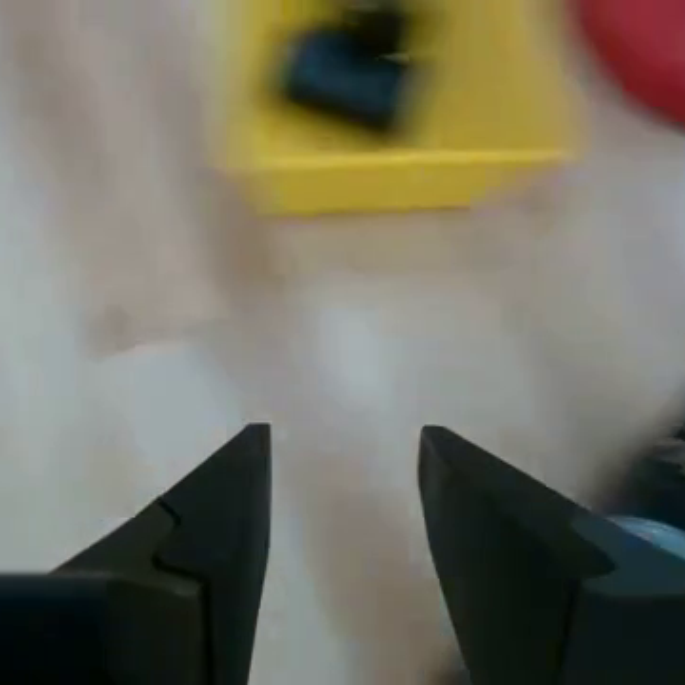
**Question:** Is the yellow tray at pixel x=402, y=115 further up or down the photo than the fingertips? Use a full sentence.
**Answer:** The yellow tray at pixel x=402, y=115 is further up in the photo.

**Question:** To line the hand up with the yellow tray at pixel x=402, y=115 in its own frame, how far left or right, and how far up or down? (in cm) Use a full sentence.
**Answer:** It's 3.7 cm right and 5.6 cm up in the gripper's frame.

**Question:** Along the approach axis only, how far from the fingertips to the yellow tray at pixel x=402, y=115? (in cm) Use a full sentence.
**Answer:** Counting only the direction the gripper points, the yellow tray at pixel x=402, y=115 is ahead of the jaw tips by 17.8 cm.

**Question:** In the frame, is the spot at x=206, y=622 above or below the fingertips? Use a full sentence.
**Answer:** In the frame, the spot at x=206, y=622 is below the fingertips.

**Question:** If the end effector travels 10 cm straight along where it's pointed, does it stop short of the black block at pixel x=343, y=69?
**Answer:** yes

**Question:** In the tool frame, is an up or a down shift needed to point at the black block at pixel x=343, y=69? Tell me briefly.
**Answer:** It's up.

